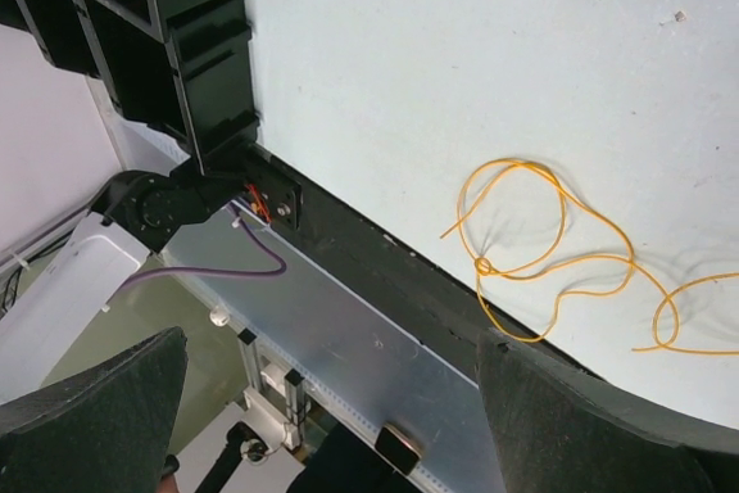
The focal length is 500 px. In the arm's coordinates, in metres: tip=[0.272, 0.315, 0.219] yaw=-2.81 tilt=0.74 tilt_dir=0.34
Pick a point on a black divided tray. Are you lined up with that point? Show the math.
Black divided tray: pixel (162, 32)
Going straight down, the gripper lands at: (609, 70)
Error right in the image ~ -0.252 m
Error up in the image ~ -0.026 m, ignoring height (the point only appears above the landing spot because of the viewpoint)
Image right, in the arm's axes = (cos(yaw), sin(yaw)) = (cos(-2.81), sin(-2.81)) = (-0.946, -0.326)
Image up, in the arm's axes = (-sin(yaw), cos(yaw)) = (0.326, -0.946)
Move = error right * image right + error up * image up = -0.252 * (-0.946, -0.326) + (-0.026) * (0.326, -0.946) = (0.230, 0.107) m
Target = tip + move = (0.272, 0.315) + (0.230, 0.107) = (0.502, 0.422) m
Distance to move = sqrt(0.230**2 + 0.107**2) = 0.254 m
Lined up (within 0.02 m)? 0.254 >= 0.02, so no
